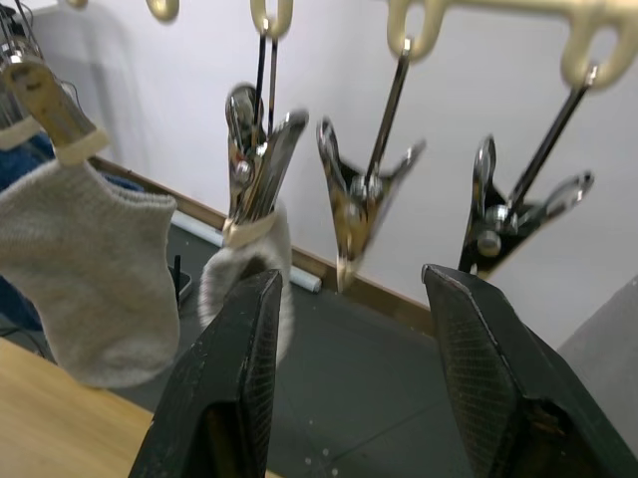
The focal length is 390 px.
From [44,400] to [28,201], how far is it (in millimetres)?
189

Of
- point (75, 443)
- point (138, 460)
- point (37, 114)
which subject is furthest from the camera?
point (75, 443)

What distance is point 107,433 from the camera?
0.275m

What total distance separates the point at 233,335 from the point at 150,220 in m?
0.171

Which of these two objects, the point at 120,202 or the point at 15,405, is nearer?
the point at 120,202

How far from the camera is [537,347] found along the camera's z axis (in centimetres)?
6.7

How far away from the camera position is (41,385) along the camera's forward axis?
0.953 feet

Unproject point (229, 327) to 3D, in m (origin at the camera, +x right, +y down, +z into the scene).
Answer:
(-0.017, 0.017, 0.073)

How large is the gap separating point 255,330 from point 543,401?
0.049 m

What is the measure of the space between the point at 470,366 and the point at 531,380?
0.015m

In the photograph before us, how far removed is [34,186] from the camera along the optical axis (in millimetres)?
172

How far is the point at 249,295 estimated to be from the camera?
81 mm

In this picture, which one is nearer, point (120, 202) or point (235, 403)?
point (235, 403)

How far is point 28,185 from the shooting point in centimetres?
17.1

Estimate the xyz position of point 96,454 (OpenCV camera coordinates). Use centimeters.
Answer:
(-15.6, 15.1, 26.6)

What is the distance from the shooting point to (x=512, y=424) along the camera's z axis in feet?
0.201

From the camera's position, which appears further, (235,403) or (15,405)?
(15,405)

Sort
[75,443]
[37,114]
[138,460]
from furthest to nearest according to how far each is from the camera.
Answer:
[75,443] > [37,114] > [138,460]

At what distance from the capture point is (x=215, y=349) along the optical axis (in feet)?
0.228

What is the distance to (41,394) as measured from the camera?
286mm

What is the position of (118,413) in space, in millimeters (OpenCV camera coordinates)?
(-150, 131, 285)

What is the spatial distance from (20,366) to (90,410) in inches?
2.78
